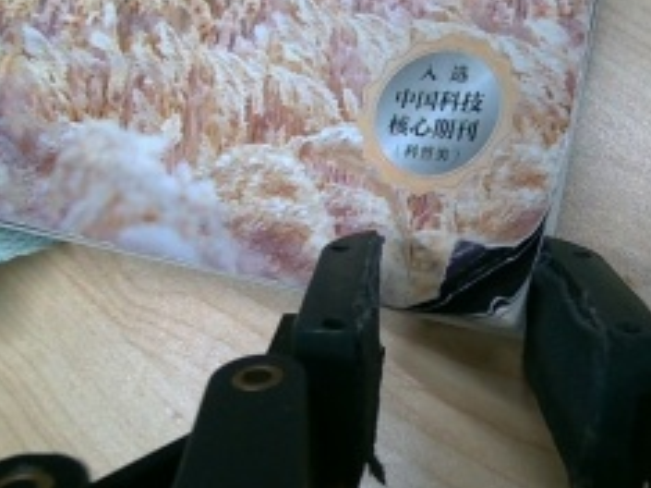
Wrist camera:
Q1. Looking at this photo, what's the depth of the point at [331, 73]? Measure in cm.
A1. About 12.8 cm.

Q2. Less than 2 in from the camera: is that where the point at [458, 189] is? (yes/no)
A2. No.

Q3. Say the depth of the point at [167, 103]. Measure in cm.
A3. About 13.8 cm.

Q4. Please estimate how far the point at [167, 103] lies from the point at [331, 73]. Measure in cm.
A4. About 3.7 cm.

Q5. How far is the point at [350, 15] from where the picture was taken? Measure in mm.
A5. About 128 mm.

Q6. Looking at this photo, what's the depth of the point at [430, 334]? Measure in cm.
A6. About 11.6 cm.

